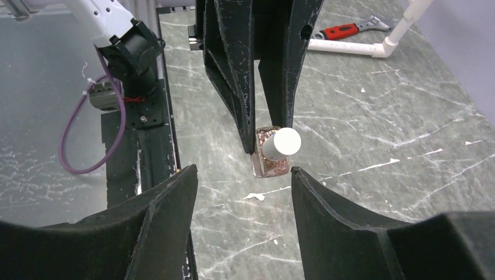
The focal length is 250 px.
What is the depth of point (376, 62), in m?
0.641
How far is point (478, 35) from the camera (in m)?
0.584
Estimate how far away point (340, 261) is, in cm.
6.3
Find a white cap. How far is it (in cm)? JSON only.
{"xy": [282, 144], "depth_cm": 13.9}
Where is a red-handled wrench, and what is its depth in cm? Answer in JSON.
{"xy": [339, 32], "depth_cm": 65.4}
